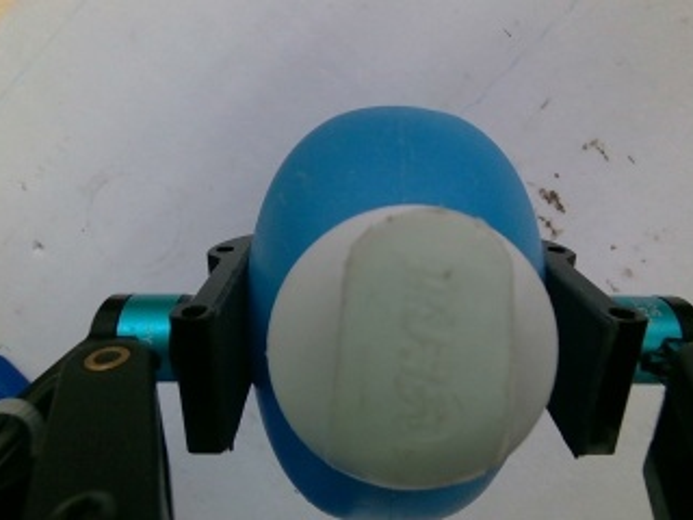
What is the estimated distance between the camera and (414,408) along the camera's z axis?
63 mm

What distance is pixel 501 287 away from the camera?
0.062 m

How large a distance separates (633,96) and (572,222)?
0.221 feet

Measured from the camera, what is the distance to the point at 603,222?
0.770ft

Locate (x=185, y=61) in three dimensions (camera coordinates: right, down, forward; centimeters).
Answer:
(-8.1, -9.9, 23.4)

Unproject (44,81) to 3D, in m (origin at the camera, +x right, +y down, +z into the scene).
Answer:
(-0.154, -0.091, 0.237)

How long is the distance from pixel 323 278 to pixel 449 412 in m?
0.025

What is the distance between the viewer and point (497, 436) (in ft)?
0.209

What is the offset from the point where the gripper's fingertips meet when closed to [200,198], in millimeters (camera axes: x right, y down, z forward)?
(-84, -39, 126)

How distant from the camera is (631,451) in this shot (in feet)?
0.800

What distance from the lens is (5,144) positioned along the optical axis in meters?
0.240

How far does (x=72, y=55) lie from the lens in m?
0.235

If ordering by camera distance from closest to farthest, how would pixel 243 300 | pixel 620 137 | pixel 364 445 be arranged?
pixel 364 445 → pixel 243 300 → pixel 620 137

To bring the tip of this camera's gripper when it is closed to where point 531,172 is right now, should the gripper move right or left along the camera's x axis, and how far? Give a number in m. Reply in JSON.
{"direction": "right", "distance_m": 0.083}

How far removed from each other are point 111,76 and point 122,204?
2.53 inches

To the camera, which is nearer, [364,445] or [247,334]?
[364,445]

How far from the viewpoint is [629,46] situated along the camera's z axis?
22.8cm

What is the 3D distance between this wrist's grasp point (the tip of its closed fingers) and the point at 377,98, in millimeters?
148

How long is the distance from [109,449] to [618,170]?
9.85 inches

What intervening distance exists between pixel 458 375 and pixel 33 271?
0.841 ft

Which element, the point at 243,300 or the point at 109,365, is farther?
the point at 243,300

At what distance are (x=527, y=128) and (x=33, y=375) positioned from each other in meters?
0.287

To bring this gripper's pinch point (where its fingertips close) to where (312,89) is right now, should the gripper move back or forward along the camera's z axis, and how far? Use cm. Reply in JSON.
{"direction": "forward", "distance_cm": 12.0}

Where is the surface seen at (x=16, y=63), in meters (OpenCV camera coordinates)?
(-0.168, -0.100, 0.237)

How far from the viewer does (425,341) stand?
62 millimetres

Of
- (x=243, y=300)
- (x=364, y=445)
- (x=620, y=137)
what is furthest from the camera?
(x=620, y=137)

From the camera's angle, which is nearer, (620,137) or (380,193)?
(380,193)
